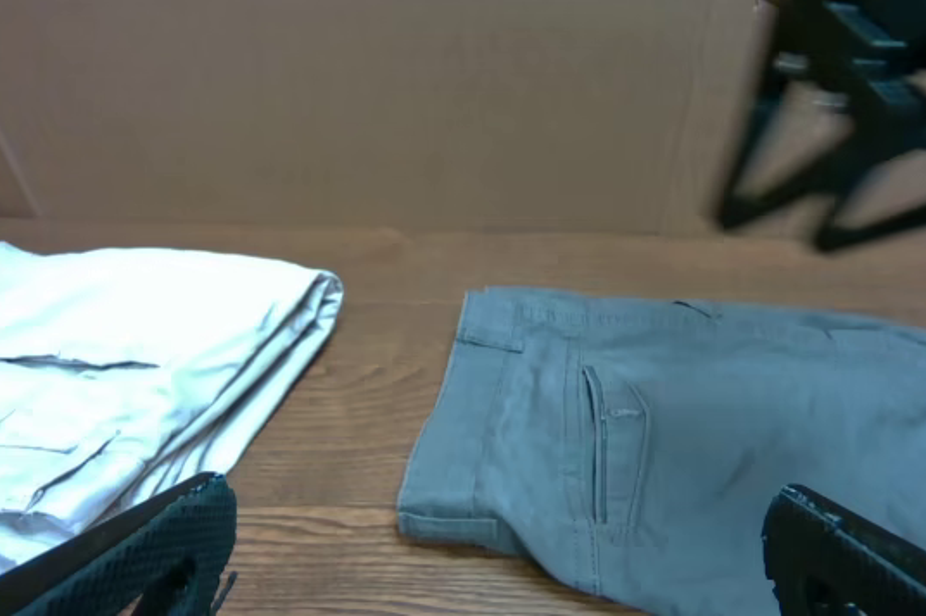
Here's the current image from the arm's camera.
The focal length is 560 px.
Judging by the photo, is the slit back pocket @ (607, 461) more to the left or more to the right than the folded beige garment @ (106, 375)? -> Right.
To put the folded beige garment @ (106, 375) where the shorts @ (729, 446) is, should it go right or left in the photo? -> Right.
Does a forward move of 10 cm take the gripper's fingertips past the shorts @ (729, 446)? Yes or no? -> No.
